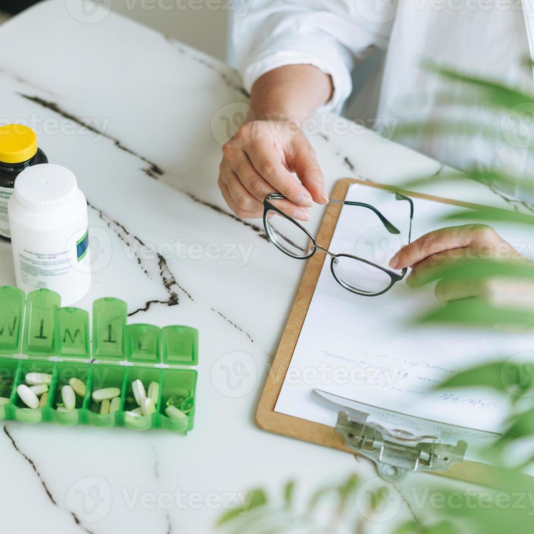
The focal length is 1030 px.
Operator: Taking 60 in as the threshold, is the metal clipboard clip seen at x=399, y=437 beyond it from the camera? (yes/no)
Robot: no
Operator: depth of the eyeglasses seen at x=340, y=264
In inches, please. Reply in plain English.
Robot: The camera is 37.1 in from the eyeglasses seen at x=340, y=264.
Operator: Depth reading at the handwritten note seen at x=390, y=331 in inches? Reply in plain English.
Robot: Close to 35.2 in.
